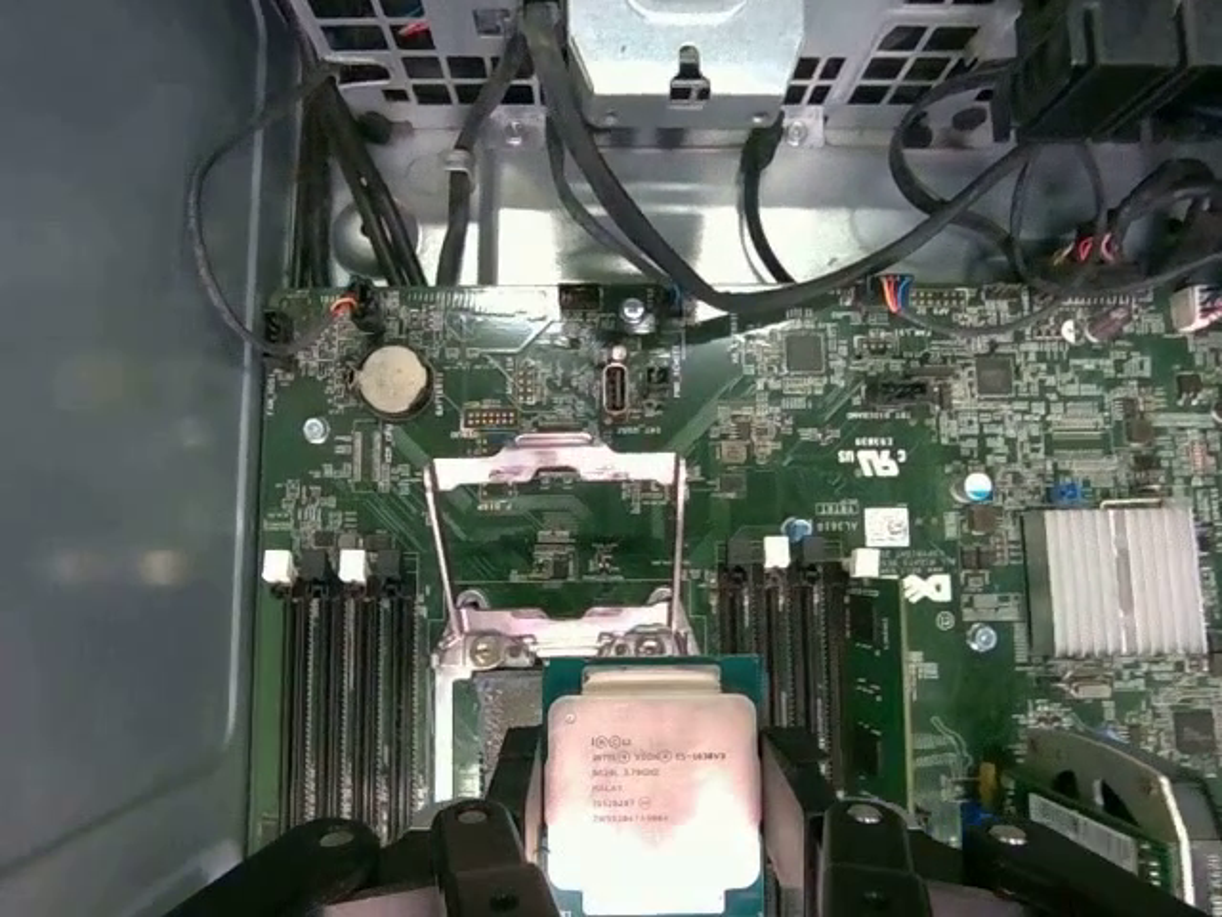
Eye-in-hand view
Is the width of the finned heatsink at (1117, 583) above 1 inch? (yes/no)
yes

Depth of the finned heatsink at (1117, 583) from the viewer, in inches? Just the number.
8.4

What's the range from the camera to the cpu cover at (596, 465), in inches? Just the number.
8.8

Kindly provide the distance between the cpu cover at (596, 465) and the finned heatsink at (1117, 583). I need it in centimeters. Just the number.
15.2

